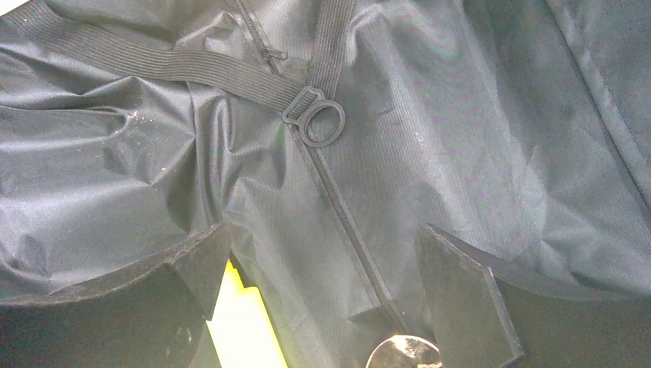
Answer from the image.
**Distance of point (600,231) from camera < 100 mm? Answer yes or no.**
no

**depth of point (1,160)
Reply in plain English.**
190 mm or so.

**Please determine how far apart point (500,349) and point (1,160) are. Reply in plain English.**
Around 259 mm, point to point.

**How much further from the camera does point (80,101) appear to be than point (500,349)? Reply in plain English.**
Roughly 119 mm farther from the camera.

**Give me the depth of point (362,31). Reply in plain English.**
Around 221 mm.

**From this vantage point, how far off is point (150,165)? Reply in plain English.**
Its depth is about 215 mm.

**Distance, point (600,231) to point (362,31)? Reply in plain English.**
207 mm or so.

